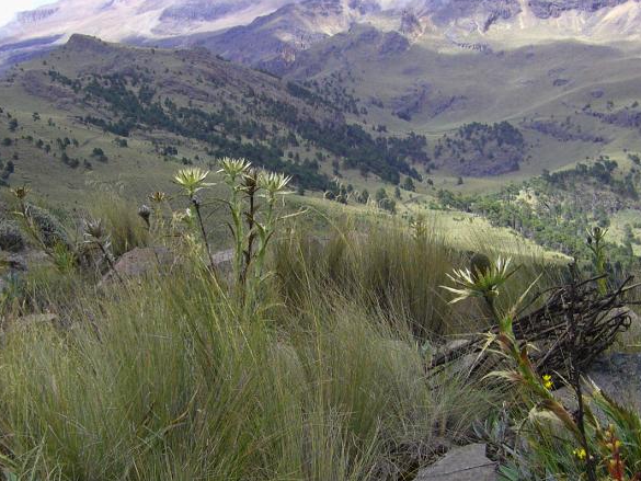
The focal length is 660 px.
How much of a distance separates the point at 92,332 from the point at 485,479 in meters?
1.86

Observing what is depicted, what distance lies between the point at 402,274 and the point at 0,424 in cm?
316

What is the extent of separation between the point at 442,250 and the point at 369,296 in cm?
104

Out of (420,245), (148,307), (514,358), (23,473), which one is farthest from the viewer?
(420,245)

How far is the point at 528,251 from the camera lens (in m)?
6.17

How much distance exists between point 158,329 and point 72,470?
0.69 meters

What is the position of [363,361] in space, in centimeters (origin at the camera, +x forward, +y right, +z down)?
(303, 20, 56)

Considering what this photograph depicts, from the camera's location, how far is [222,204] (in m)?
3.45

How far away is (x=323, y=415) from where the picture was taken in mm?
2477

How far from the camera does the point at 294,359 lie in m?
2.86

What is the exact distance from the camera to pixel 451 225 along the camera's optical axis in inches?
246

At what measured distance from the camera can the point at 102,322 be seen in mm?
2971

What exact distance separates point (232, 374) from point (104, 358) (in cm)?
50

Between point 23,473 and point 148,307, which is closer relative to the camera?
point 23,473

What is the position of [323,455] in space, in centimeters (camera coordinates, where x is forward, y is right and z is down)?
(217, 1, 71)

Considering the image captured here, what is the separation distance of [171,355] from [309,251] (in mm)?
2911

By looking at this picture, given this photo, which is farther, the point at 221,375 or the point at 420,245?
the point at 420,245

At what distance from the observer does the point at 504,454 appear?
2.60 meters

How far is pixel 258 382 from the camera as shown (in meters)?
2.43

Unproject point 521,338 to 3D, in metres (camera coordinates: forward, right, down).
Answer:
(3.37, 1.02, 0.50)

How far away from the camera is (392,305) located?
14.0ft

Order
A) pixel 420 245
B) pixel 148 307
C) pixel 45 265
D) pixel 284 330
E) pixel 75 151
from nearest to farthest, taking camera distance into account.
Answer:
1. pixel 148 307
2. pixel 284 330
3. pixel 420 245
4. pixel 45 265
5. pixel 75 151

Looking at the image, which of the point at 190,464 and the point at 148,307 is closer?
the point at 190,464
